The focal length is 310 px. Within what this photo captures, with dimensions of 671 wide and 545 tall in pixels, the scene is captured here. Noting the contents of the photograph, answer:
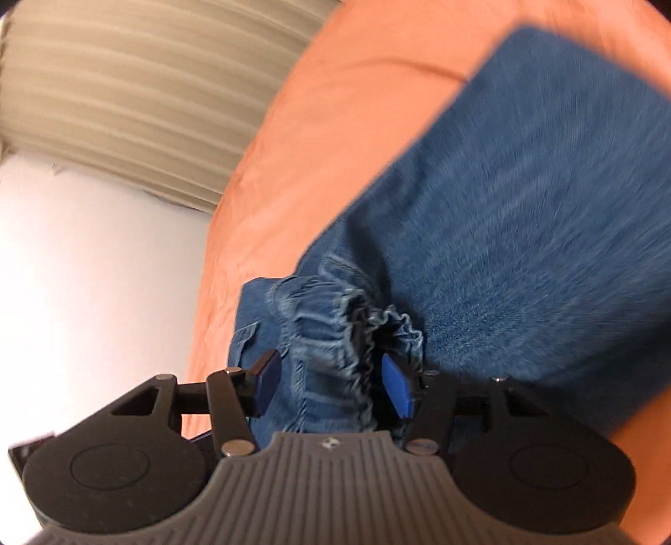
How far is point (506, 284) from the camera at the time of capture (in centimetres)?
13.2

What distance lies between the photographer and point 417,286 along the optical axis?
18.3 centimetres

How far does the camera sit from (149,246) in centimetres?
126.0

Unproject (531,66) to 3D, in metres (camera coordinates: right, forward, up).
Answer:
(0.125, 0.134, 0.141)

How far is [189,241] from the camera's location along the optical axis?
1413 mm

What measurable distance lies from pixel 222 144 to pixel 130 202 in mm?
560

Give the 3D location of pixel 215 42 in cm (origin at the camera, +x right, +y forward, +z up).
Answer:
(-49.5, 89.9, 97.9)

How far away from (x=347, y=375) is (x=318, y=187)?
270 mm

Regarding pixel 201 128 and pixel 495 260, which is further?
pixel 201 128

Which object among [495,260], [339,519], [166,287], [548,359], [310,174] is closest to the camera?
[339,519]

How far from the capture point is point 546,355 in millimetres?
104

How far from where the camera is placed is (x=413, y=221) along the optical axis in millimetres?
201

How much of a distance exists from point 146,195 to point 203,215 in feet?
1.135

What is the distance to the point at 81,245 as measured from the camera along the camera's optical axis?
3.376 feet

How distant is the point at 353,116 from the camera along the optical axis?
0.324 m

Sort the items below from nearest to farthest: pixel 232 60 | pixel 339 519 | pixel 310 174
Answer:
1. pixel 339 519
2. pixel 310 174
3. pixel 232 60

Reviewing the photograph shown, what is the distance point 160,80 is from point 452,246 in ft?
4.656

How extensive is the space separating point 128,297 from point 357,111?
121.3 centimetres

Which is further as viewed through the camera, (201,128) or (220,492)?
(201,128)

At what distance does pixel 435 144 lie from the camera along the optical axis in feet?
0.646

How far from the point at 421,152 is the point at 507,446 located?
0.663 ft

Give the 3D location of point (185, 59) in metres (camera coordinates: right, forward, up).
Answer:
(-0.632, 0.919, 0.930)

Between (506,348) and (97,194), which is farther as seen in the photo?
(97,194)
